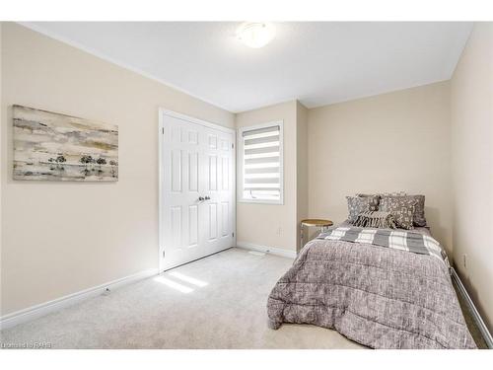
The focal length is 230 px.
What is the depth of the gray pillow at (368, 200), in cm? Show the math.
Endpoints: (356, 196), (380, 196)
True size ≈ 29.6 cm
Size in the image = 380 - 356 = 24 px
Depth = focal length * true size / size in the image = 230 * 29.6 / 24 = 283.7 cm
